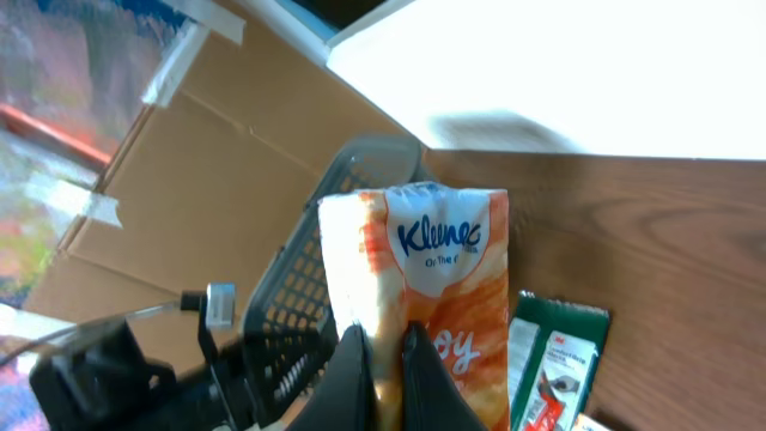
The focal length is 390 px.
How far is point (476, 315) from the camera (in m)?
0.100
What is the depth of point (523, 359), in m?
0.551
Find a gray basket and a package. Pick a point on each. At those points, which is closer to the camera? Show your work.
Gray basket: at (376, 162), depth ≈ 69.7 cm
Package: at (413, 235), depth ≈ 8.7 cm
Depths: 8.7 < 69.7
Closer to the camera: package
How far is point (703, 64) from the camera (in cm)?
38.1
